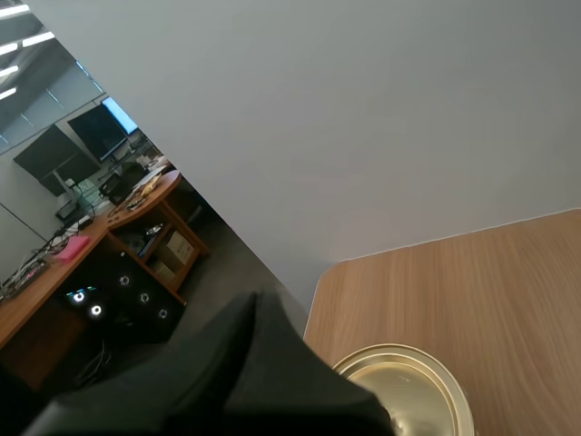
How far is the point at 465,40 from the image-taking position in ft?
1.238

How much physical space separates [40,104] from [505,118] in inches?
133.80

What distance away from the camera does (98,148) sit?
2.682 meters

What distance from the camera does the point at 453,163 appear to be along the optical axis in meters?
0.480

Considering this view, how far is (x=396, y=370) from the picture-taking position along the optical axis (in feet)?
1.250

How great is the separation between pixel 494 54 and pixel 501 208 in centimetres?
22.4

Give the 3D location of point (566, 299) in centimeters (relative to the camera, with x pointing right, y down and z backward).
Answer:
(30.9, 9.4, -40.0)

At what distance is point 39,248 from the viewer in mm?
2334

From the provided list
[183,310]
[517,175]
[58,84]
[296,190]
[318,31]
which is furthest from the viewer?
[58,84]

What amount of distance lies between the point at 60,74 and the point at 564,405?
3664mm

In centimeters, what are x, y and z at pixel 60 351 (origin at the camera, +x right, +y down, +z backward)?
(-140.6, 79.6, -207.5)

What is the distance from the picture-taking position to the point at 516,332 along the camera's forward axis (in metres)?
0.402

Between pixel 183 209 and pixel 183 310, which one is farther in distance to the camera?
pixel 183 209

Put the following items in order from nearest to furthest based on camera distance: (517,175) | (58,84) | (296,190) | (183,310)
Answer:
(517,175) < (296,190) < (183,310) < (58,84)

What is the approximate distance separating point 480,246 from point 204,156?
44.3 centimetres

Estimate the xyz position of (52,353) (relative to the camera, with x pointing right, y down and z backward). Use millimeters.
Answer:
(-1426, 797, -2036)

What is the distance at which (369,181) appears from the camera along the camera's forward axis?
53.0 cm

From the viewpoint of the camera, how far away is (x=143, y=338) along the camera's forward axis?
2177mm

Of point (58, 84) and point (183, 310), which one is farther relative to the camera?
point (58, 84)

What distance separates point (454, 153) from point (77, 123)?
9.470 feet

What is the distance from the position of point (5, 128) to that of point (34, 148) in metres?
0.680

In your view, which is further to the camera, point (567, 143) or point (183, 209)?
point (183, 209)

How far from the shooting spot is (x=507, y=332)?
406mm
